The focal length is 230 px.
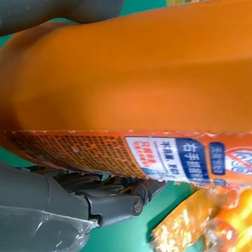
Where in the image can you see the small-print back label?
(152, 155)

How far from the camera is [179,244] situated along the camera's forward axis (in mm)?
411

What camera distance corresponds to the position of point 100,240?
1.005 feet

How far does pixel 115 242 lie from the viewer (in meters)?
0.324

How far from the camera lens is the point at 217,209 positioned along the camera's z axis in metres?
0.438

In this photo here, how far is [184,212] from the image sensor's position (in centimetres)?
38.8

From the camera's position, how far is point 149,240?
36.8 centimetres

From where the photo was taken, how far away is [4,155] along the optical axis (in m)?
0.205

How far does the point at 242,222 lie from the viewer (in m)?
0.407
